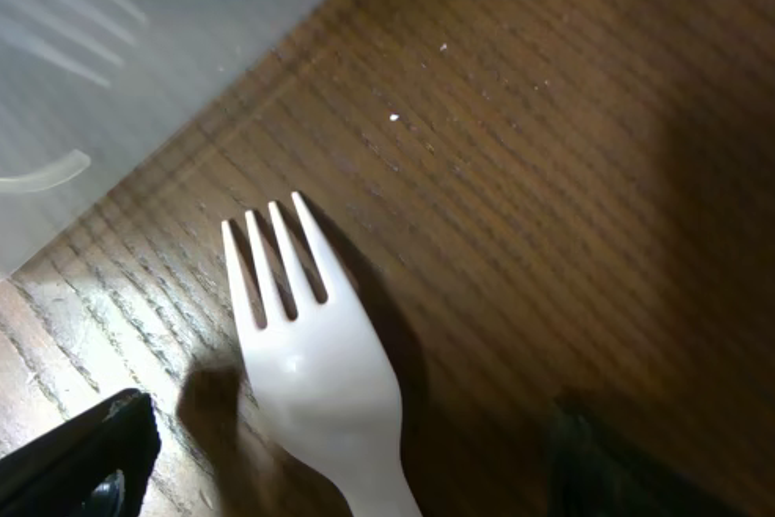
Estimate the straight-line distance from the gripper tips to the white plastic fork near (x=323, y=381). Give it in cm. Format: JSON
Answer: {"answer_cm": 1.1}
